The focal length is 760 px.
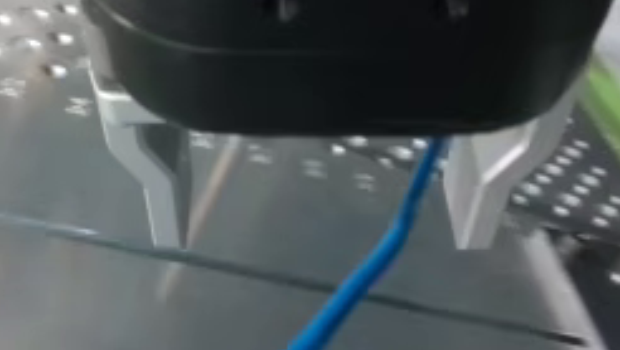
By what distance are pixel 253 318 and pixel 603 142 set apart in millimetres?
253

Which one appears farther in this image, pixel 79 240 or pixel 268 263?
pixel 268 263

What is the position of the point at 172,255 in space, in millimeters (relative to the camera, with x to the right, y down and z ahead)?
(-36, 21, 199)

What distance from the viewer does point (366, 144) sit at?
0.286 meters

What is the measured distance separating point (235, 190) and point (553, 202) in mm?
145

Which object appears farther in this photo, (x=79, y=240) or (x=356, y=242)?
(x=356, y=242)

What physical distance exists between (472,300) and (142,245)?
0.105 m

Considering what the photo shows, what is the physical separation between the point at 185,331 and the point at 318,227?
66 millimetres

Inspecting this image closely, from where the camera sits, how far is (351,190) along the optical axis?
0.259m

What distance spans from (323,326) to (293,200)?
0.052m

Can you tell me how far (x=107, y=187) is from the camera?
0.207 metres

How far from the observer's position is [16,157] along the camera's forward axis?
201mm

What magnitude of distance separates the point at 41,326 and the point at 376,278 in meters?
0.100

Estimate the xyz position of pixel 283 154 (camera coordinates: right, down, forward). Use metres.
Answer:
(-0.009, -0.007, 0.257)

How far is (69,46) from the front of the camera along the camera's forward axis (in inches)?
9.87

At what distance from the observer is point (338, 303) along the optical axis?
0.209 metres

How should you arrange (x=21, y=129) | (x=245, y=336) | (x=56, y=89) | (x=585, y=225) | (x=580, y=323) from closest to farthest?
(x=245, y=336), (x=21, y=129), (x=56, y=89), (x=580, y=323), (x=585, y=225)

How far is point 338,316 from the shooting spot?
20.6cm

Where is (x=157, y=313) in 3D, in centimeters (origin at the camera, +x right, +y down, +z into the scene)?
(-3.7, 3.3, 18.2)

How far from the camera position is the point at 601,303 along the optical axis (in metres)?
0.263

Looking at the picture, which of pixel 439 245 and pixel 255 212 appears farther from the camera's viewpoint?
pixel 439 245

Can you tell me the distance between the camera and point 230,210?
22.3 centimetres

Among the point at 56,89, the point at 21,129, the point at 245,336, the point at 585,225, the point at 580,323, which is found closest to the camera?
the point at 245,336
